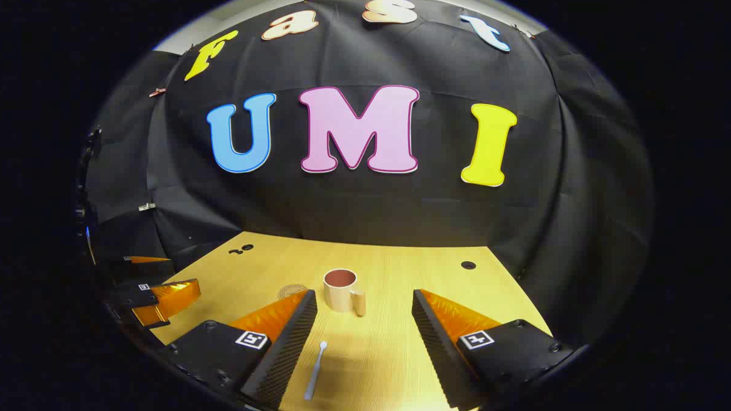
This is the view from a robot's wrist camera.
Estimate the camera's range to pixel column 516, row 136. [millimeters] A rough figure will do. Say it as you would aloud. Four hundred sixty-five millimetres.
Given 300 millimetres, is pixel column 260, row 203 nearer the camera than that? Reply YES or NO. NO.
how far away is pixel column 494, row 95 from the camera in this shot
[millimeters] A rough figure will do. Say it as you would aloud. Four hundred thirty millimetres.
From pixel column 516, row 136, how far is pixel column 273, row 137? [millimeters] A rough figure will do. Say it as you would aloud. Eight hundred fourteen millimetres.
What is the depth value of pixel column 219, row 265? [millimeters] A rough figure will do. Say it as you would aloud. Five hundred eleven millimetres.
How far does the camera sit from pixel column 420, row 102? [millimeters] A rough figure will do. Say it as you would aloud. Four hundred eighty-eight millimetres.
